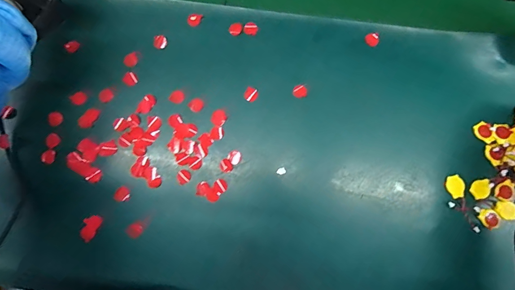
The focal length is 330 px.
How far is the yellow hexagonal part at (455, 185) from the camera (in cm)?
37.1
